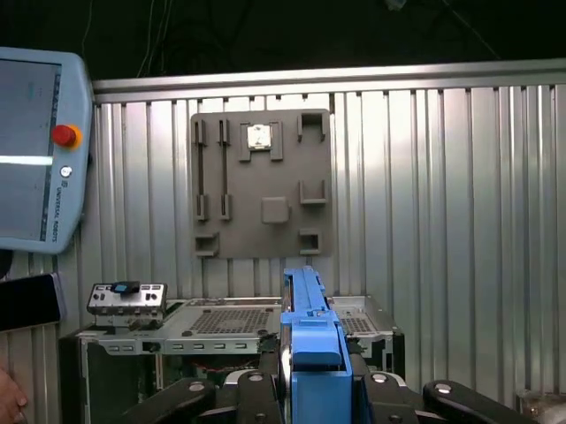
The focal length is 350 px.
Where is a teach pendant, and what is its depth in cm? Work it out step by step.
Position in the image: (39, 147)
Opposite edges: (46, 51), (46, 253)
Size in pixels = 253 - 51 = 202 px
True size ≈ 29.2 cm
Depth = focal length · true size / size in pixels = 350 · 29.2 / 202 = 50.6 cm
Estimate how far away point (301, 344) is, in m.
0.124
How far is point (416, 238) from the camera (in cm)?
51.4
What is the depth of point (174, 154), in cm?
53.0
